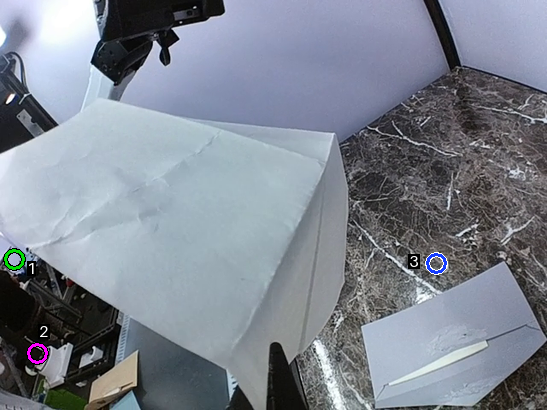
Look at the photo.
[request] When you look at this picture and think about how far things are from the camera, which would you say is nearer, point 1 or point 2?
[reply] point 2
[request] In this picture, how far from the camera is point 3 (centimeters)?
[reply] 36.4
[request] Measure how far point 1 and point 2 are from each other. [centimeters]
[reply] 300.5
